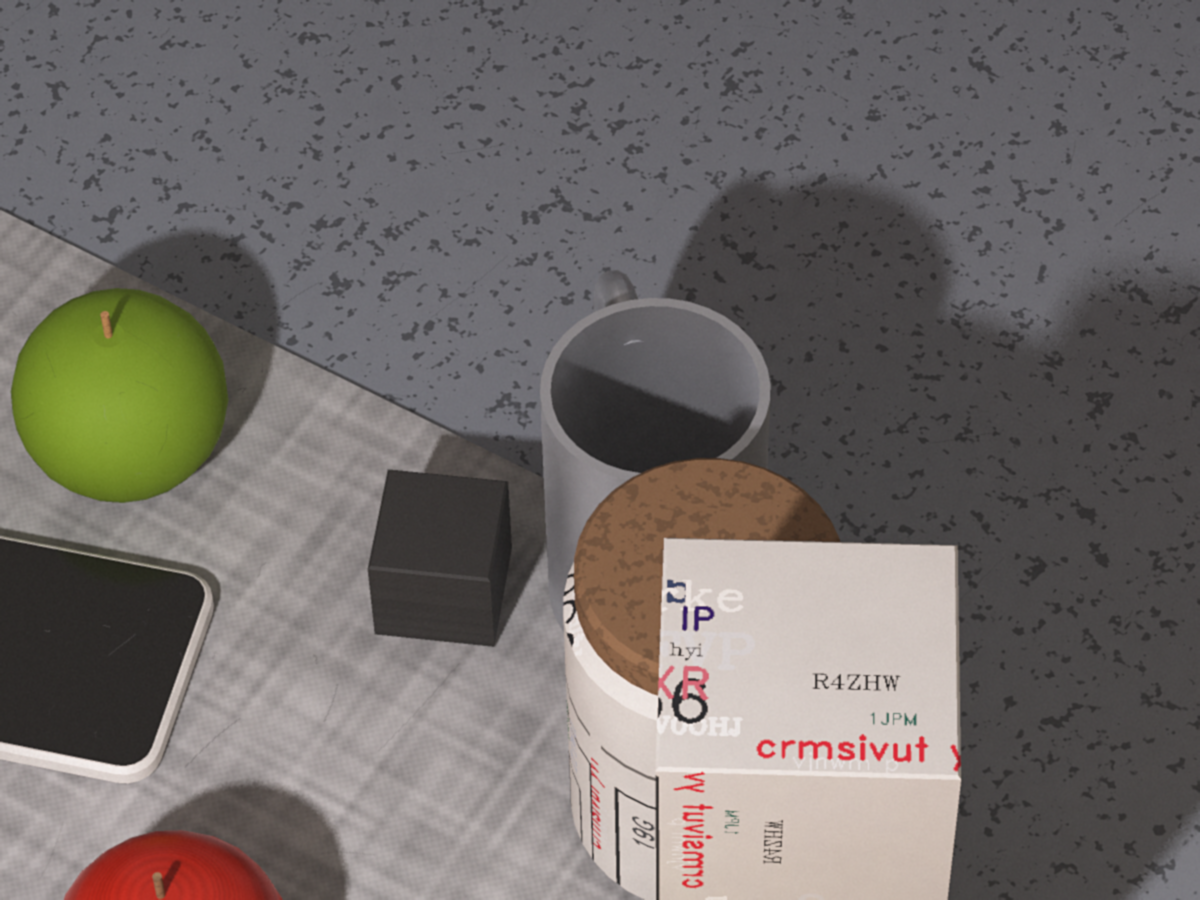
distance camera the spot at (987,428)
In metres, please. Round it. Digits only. 1.3
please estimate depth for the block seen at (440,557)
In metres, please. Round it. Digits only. 1.2
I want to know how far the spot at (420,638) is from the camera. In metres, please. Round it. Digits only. 1.2
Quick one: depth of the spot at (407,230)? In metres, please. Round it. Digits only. 1.3
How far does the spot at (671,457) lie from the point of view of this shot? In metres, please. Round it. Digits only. 1.2
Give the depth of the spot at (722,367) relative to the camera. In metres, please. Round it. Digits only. 1.2
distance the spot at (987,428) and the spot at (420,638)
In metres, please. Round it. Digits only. 0.2
